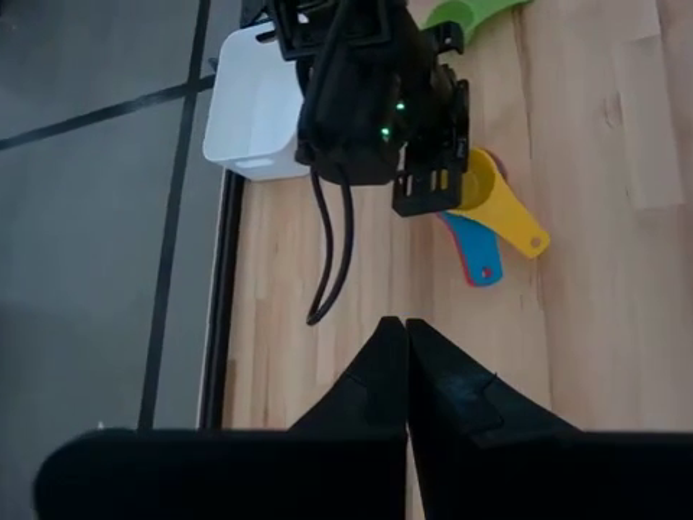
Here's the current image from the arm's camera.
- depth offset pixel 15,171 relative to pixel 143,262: 0.65 m.
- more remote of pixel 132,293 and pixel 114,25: Pixel 114,25.
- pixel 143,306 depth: 1.97 m.
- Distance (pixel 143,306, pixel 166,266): 0.19 m.
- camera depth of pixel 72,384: 2.04 m.
